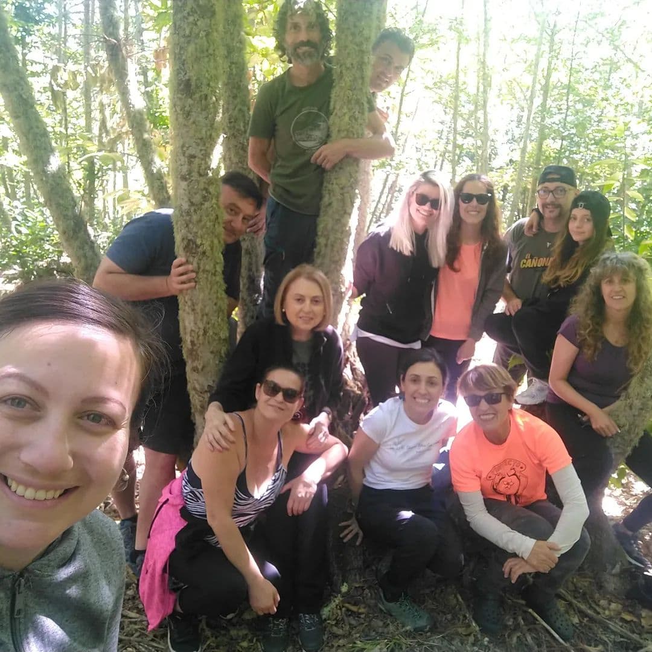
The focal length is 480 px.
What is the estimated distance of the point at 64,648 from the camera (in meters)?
1.13

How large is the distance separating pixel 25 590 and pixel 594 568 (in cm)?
348

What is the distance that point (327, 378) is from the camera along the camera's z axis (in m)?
3.08

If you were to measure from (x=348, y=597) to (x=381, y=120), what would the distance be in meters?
3.13

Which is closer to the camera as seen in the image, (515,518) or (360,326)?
(515,518)

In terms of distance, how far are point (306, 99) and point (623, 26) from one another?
1215 cm

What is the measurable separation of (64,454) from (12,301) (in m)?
0.36

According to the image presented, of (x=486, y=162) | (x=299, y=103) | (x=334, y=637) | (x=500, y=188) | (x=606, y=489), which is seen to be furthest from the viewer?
(x=500, y=188)

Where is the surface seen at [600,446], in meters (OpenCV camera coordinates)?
(1.81, 0.79, 3.18)

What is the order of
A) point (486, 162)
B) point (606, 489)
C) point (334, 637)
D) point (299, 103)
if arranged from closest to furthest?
point (334, 637) → point (299, 103) → point (606, 489) → point (486, 162)

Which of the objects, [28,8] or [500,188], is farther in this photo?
[500,188]

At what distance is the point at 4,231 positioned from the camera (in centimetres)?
1212

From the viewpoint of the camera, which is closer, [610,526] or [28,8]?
[610,526]

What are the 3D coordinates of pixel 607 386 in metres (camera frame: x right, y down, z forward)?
(1.86, 0.40, 3.19)

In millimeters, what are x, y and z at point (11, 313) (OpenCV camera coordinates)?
(-633, -26, 972)

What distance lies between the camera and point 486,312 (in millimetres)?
3650

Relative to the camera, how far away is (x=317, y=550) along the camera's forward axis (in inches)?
108

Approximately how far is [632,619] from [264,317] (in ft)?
9.77

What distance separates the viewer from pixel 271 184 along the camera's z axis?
3426 millimetres

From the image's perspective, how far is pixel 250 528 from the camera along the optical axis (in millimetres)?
2791

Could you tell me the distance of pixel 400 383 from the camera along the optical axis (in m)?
3.16

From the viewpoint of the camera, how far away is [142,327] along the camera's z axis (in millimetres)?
1279

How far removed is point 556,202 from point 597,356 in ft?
4.60
